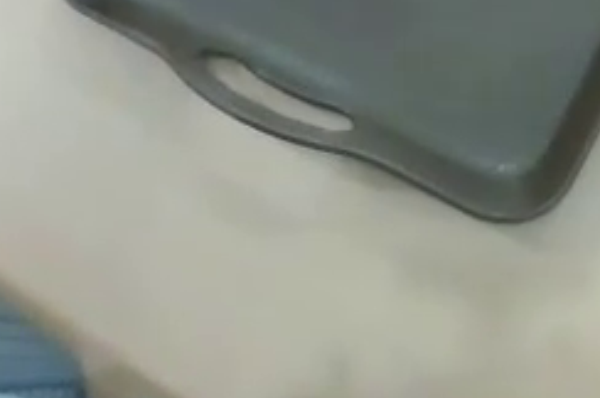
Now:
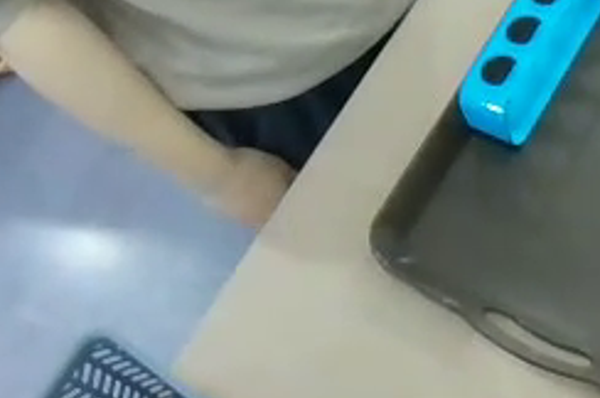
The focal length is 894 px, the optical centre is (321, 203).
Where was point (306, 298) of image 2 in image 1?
out of view
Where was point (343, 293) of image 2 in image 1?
[30, 41]
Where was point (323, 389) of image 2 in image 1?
[8, 171]
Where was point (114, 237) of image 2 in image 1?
out of view
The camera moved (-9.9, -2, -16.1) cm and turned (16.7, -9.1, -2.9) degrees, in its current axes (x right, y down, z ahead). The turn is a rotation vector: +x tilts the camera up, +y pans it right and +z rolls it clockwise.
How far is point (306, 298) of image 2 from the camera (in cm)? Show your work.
Match in image 1: out of view, so can't triangulate
Depth by eye ≈ 66.8 cm
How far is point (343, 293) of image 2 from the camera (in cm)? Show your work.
Match in image 1: (30, 41)
Lens distortion: too large to triangulate
Depth by eye ≈ 66.1 cm
